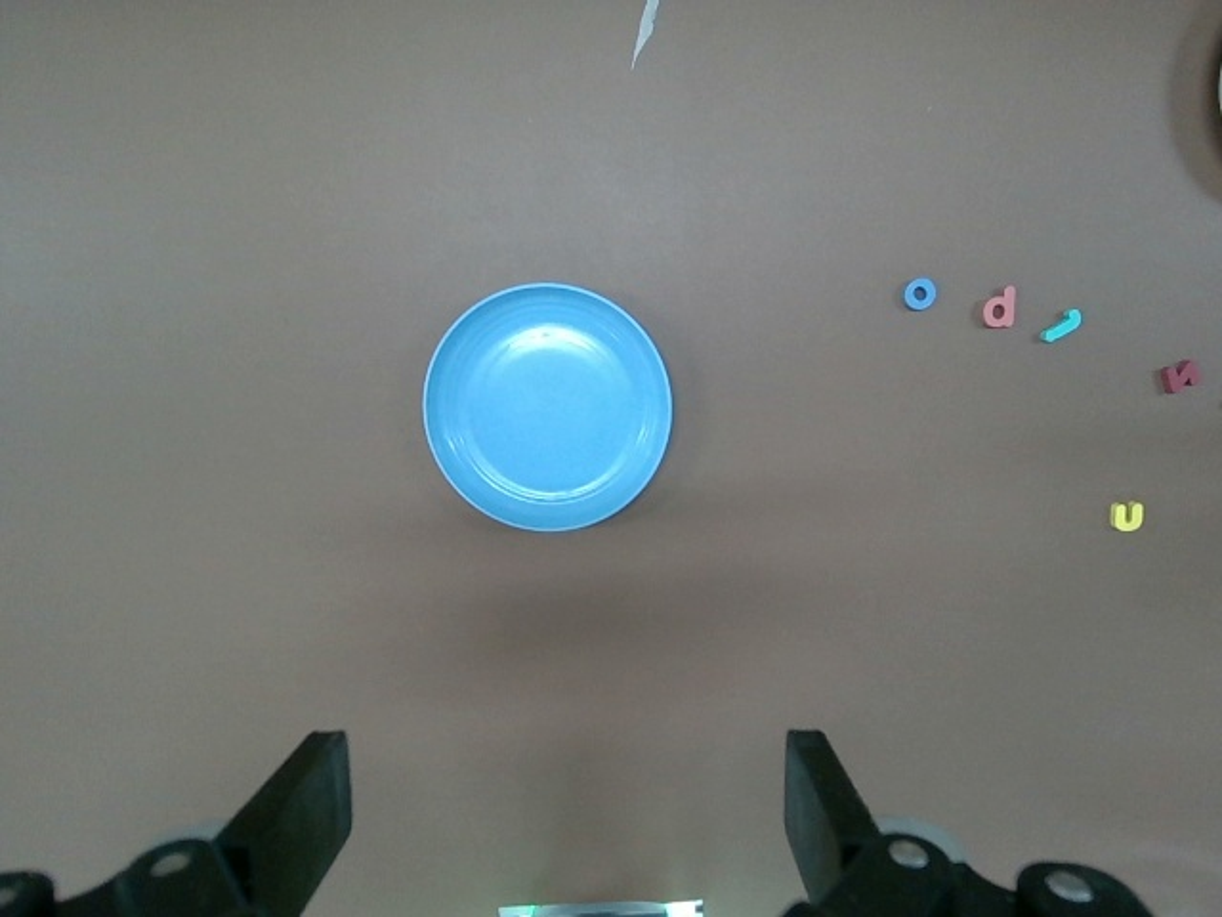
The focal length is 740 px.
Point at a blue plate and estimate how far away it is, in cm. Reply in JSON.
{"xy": [548, 405], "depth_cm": 60.1}
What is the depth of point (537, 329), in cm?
59.0
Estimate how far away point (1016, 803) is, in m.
0.677
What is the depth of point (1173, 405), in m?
0.613
